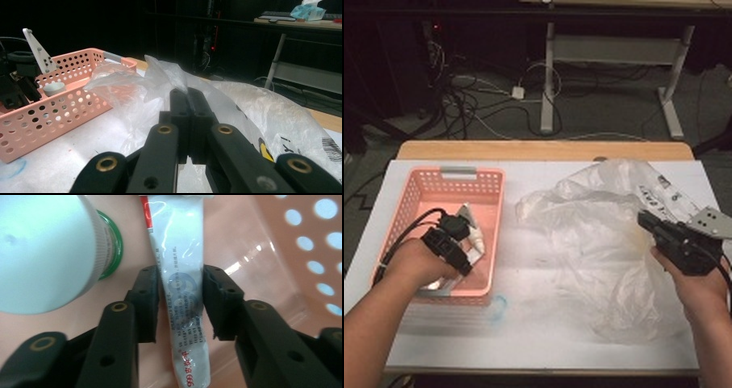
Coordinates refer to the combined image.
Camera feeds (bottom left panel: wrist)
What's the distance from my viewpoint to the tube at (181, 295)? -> The depth is 93 millimeters.
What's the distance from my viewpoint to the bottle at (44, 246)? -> The depth is 45 millimeters.
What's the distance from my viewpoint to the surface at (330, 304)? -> The depth is 100 millimeters.
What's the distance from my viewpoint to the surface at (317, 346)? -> The depth is 62 millimeters.
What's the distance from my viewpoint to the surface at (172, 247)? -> The depth is 85 millimeters.
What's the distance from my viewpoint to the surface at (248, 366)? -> The depth is 66 millimeters.
